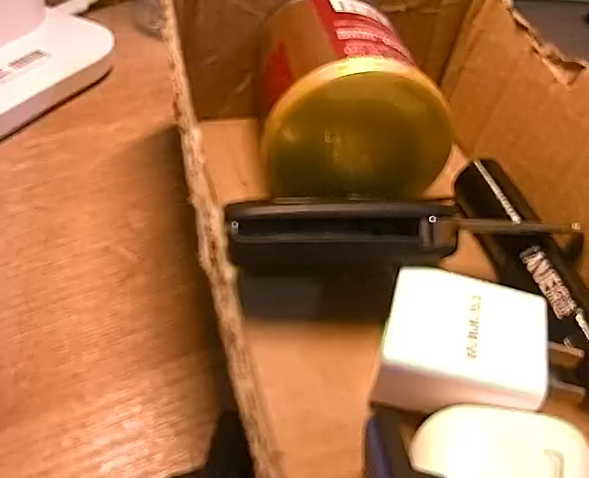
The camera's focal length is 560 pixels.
Question: Given the point at (304, 463) and the point at (147, 69), return the one farther from the camera.
Answer: point at (147, 69)

Question: From where this photo was taken, how far away is the point at (289, 392)? Answer in cm. Digits only.
Answer: 13.9

Question: Depth to the point at (588, 426), please. Answer in cm. Digits only.
Answer: 14.2

Question: Distance of the point at (42, 377) from the lens? Answer in cm. Digits only.
Answer: 12.9

Question: Compute the depth of the point at (182, 398) in camera coordinates. Answer in cm. Digits only.
Answer: 13.3

Question: please estimate depth for the point at (200, 437)
Answer in cm. Digits only.
Answer: 12.7

